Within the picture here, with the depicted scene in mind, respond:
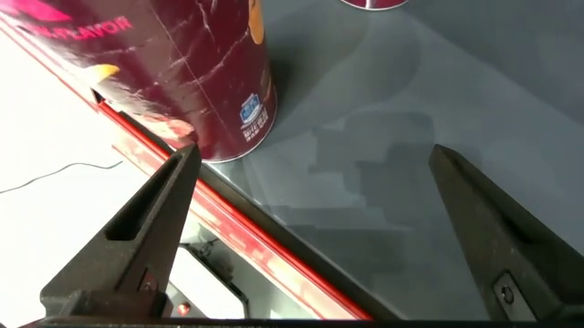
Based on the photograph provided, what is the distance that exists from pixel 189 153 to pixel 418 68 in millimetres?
141

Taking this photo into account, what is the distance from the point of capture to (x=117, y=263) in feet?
0.233

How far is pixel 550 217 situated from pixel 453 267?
0.193 ft

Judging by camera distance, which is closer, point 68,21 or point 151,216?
point 68,21

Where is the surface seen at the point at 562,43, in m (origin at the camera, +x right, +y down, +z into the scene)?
(0.162, -0.071, 0.187)

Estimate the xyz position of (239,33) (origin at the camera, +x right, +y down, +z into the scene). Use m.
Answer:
(-0.015, -0.037, 0.088)

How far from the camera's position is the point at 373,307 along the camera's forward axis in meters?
0.151

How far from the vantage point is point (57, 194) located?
41.86 inches

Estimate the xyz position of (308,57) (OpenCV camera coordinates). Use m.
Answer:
(0.010, -0.062, 0.184)

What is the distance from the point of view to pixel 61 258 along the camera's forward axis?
1.032 meters

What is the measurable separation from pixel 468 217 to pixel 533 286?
30 millimetres

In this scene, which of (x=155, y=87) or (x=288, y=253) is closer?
(x=155, y=87)

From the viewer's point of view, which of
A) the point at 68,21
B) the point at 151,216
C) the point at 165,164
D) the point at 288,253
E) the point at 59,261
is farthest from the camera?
the point at 59,261

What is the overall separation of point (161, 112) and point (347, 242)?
10.7cm

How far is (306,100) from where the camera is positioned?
0.177 meters

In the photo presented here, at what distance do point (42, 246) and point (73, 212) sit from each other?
147 millimetres

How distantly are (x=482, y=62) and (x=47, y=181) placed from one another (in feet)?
4.315

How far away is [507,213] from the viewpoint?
0.089 metres

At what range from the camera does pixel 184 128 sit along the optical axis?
117mm

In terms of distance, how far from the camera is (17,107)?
3.656 feet

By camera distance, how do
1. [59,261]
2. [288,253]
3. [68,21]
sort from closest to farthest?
[68,21]
[288,253]
[59,261]

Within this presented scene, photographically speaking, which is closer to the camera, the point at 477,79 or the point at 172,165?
the point at 172,165

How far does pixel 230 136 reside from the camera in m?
0.137
